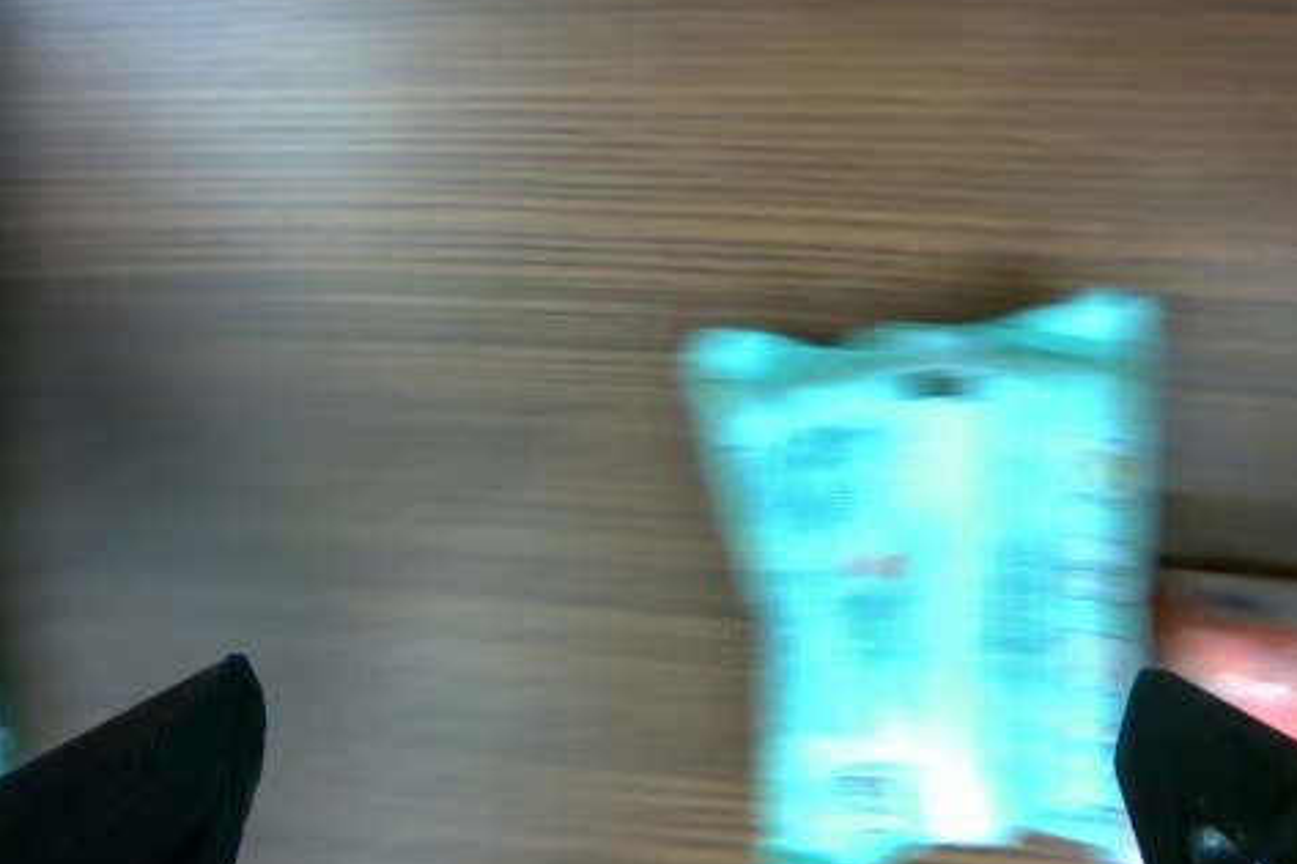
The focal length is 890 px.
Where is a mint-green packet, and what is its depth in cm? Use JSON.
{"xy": [933, 451], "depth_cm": 15.8}
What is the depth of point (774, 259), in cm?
18.3
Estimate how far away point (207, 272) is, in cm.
20.0
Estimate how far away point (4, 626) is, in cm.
23.8
